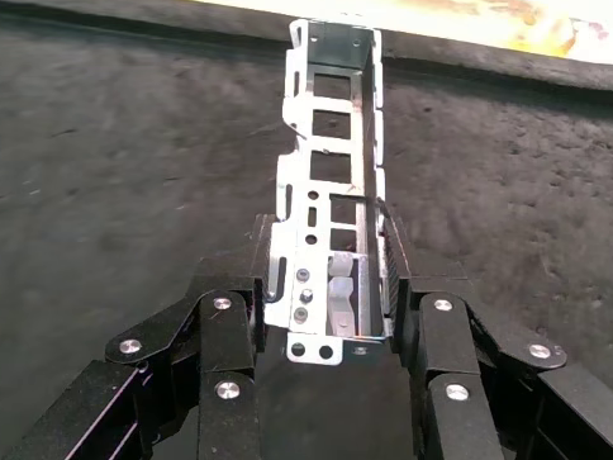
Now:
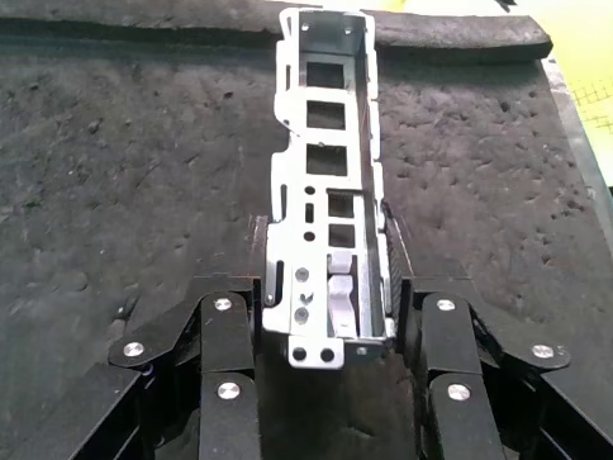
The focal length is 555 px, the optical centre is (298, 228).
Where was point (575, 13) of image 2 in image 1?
out of view
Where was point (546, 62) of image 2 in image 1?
out of view
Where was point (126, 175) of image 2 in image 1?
hidden
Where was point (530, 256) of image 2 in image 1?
out of view
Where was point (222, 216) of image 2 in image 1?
[419, 195]
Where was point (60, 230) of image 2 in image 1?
hidden
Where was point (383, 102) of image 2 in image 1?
[544, 127]
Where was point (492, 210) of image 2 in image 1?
out of view
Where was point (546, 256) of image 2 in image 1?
out of view
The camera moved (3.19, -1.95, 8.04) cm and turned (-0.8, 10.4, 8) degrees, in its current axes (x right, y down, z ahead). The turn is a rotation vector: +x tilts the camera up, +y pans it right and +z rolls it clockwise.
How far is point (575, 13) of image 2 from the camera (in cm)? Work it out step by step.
In image 1: out of view, so can't triangulate
Depth: about 32.0 cm
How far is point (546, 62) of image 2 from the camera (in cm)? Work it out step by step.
In image 1: out of view, so can't triangulate
Depth: about 25.9 cm
